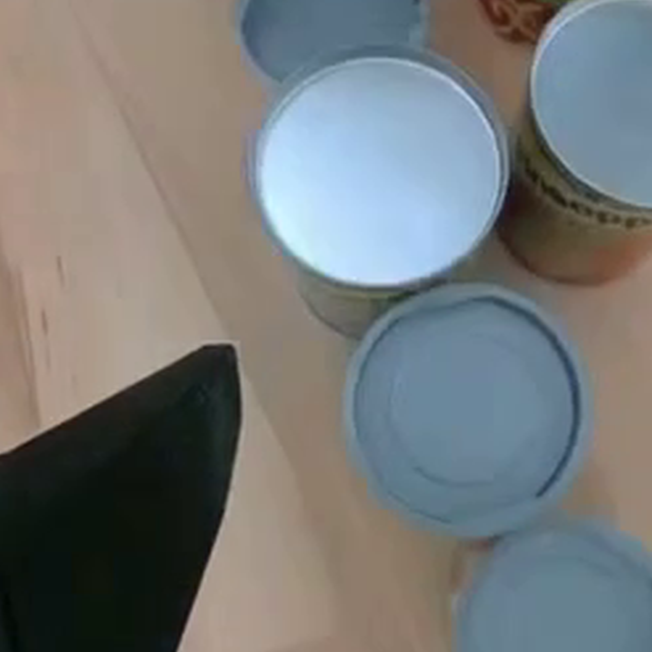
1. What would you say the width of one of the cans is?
around 0.068 m
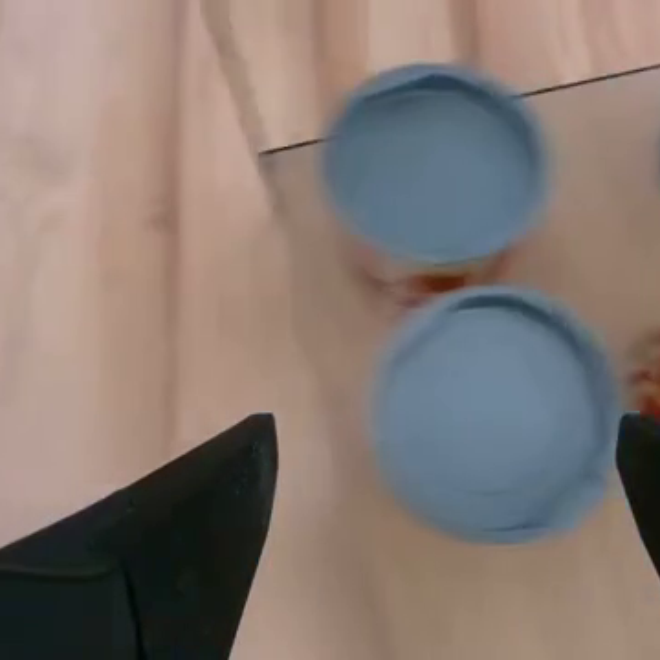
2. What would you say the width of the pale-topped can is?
around 0.064 m
